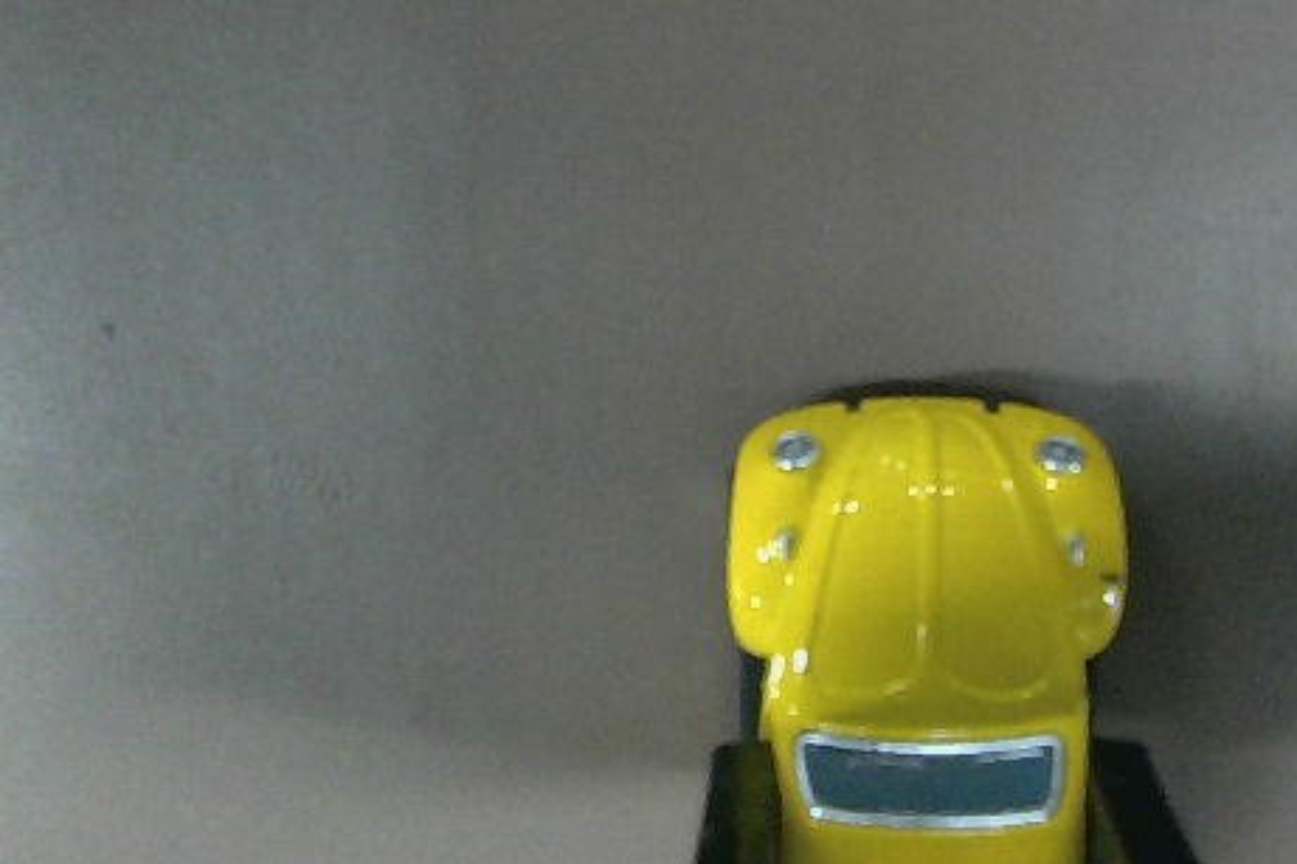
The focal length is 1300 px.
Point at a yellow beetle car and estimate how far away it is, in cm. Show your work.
Pixel: (924, 541)
Edges: (761, 703), (1087, 703)
Size in pixels = 1087 - 761 = 326 px
Real size ≈ 3.6 cm
Distance from the camera = focal length · real size / size in pixels = 1300 · 3.6 / 326 = 14.4 cm
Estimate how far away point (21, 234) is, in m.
0.168
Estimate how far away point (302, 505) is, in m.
0.174
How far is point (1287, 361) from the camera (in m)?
0.176
